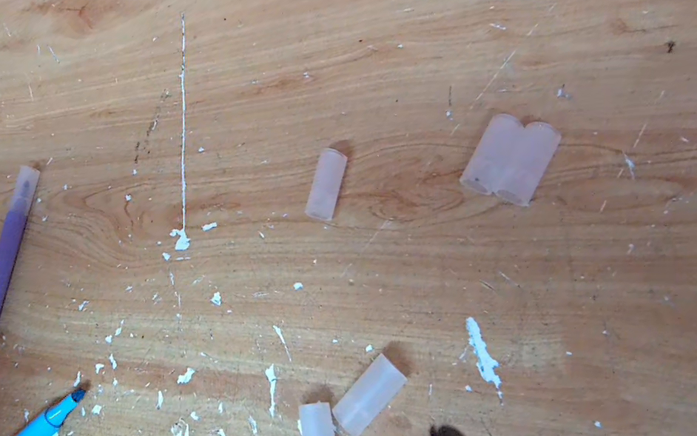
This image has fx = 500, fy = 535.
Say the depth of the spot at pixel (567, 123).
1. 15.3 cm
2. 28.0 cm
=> 2
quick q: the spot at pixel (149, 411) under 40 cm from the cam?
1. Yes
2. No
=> 1
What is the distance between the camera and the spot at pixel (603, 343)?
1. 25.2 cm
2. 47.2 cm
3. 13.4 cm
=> 1
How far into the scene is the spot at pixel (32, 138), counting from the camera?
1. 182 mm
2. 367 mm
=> 2
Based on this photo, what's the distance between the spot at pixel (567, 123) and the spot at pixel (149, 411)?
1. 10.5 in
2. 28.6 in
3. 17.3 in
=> 1
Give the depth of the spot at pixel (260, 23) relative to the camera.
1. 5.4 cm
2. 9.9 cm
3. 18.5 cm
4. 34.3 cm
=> 4
